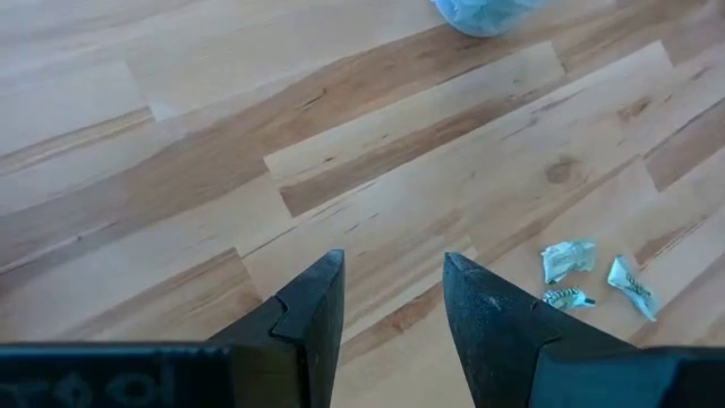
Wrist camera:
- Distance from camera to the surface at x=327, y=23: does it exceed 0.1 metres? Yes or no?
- yes
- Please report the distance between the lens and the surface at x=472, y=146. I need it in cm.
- about 29.0 centimetres
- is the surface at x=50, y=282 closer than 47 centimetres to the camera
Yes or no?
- yes
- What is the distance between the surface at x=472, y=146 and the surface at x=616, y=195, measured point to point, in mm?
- about 155 millimetres
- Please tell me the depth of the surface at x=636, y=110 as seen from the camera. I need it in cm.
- about 35.5 centimetres
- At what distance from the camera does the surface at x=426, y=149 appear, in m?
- about 0.277 metres
